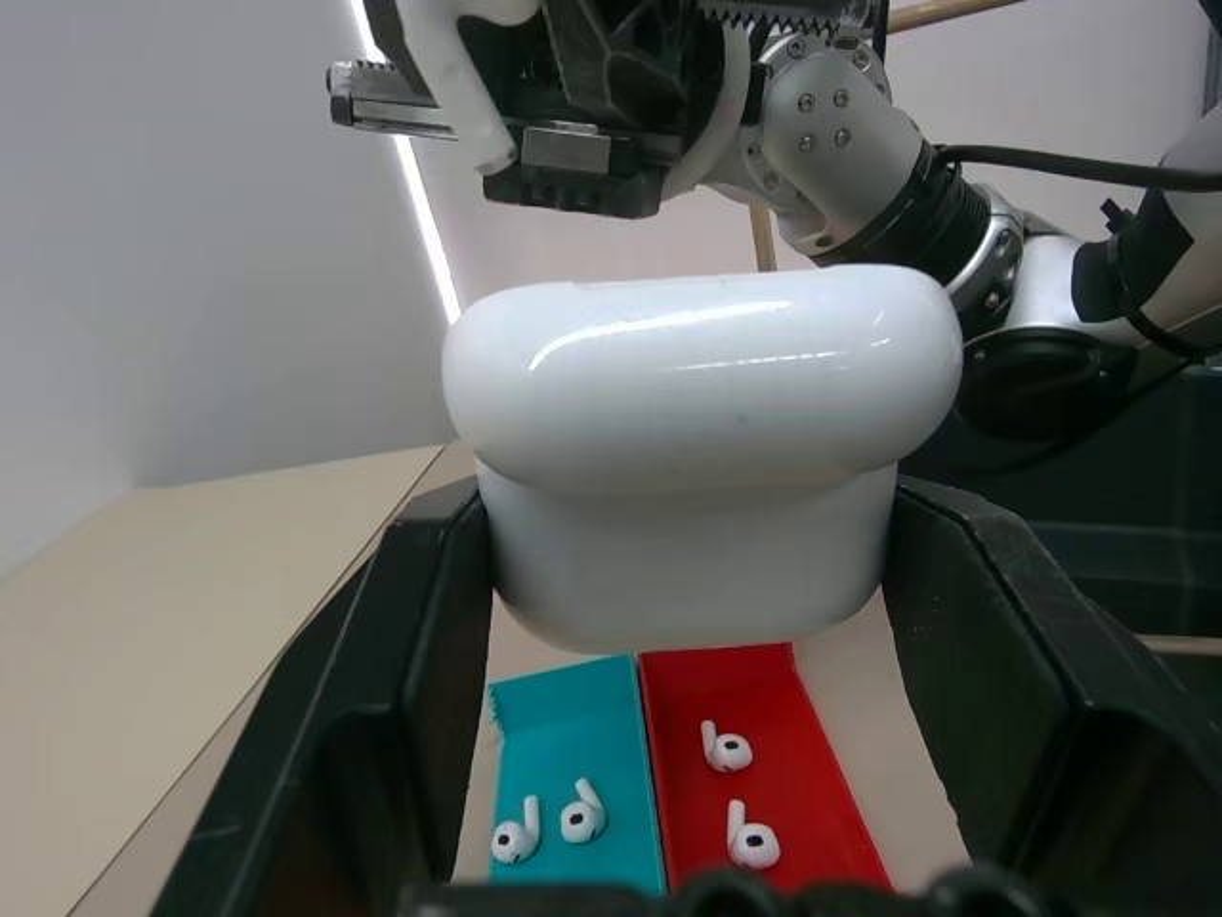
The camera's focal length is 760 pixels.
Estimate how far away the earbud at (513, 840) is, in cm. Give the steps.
Physical span ≈ 2.2 cm
Edges: (495, 859), (539, 815)
Span in pixels = √((539 - 495)² + (859 - 815)²) = 62 px
Depth = focal length · physical span / span in pixels = 760 · 2.2 / 62 = 27.0 cm
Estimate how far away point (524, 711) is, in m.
0.33
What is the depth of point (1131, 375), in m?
0.27
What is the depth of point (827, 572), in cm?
9.1
